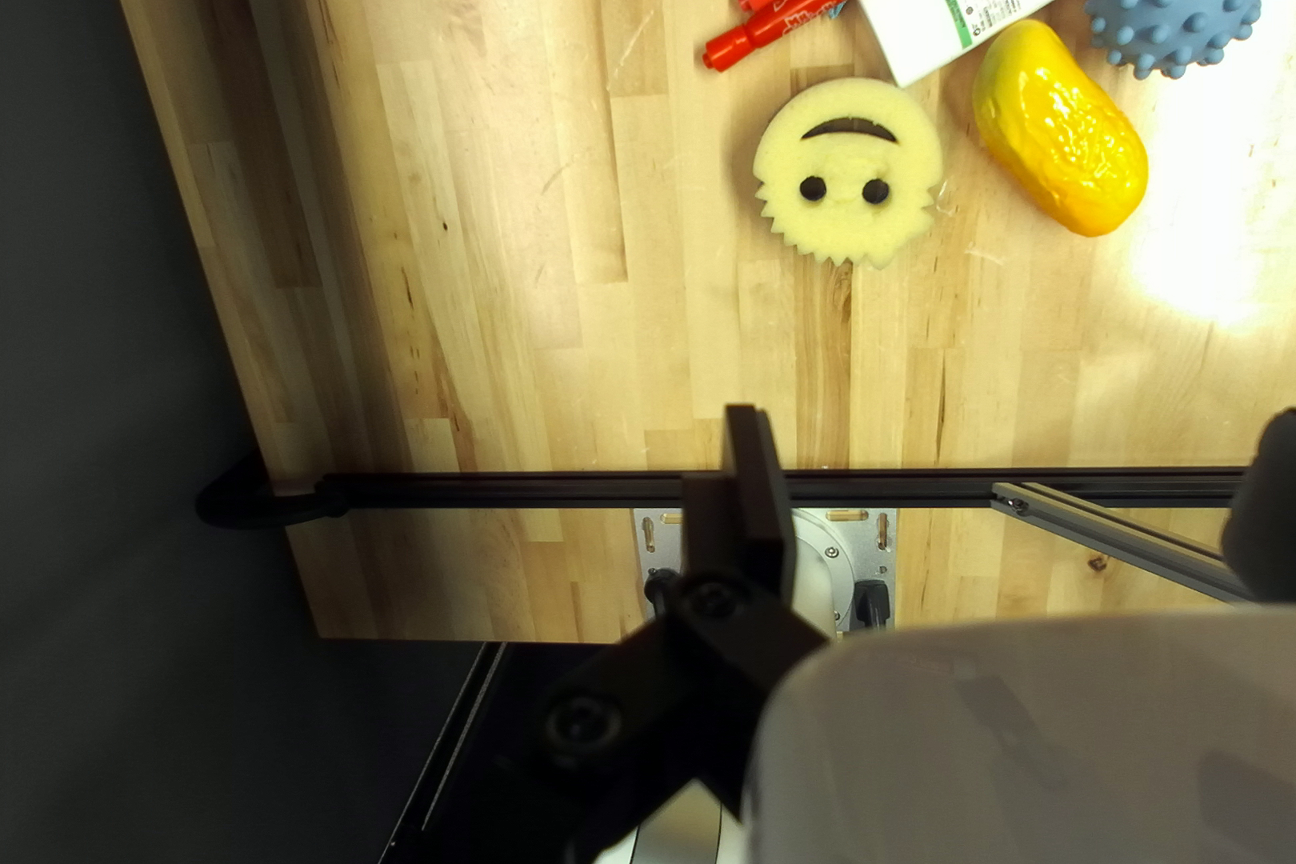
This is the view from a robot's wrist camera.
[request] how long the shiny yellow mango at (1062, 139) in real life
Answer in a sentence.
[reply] The longest measurement of the shiny yellow mango at (1062, 139) is around 11.4 cm.
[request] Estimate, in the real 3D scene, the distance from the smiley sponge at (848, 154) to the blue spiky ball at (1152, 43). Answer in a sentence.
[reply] The 3D distance between the smiley sponge at (848, 154) and the blue spiky ball at (1152, 43) comes to 14.8 cm.
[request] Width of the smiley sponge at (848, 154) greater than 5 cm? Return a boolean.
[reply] true
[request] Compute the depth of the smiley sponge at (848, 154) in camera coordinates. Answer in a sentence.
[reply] The depth of the smiley sponge at (848, 154) is 46.6 cm.
